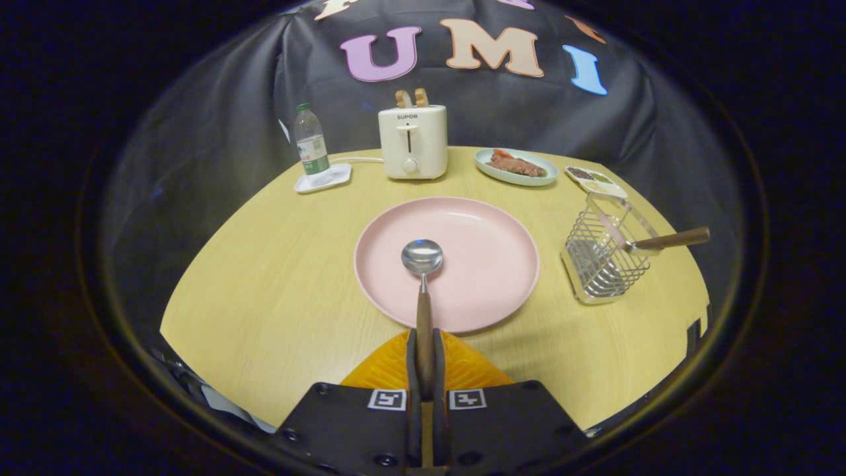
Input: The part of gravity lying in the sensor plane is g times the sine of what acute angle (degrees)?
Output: 47
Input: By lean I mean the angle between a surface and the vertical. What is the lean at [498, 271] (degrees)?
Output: 87
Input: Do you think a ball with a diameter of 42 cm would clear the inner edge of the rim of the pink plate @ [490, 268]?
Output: No.
